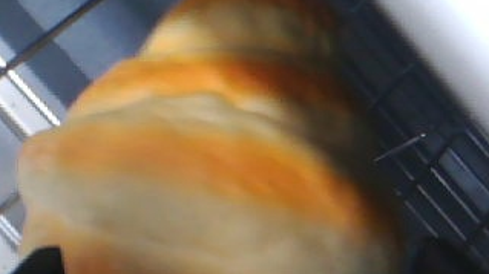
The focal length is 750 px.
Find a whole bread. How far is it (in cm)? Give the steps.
Position in the image: (210, 202)
Edge pixels: (23, 239), (389, 200)
Span in pixels = √((389 - 23)² + (239 - 200)²) = 368 px
True span ≈ 6.6 cm
Depth = focal length · true span / span in pixels = 750 · 6.6 / 368 = 13.5 cm
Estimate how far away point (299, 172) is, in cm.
12.9
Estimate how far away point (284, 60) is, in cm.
15.0
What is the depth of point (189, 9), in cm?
15.2
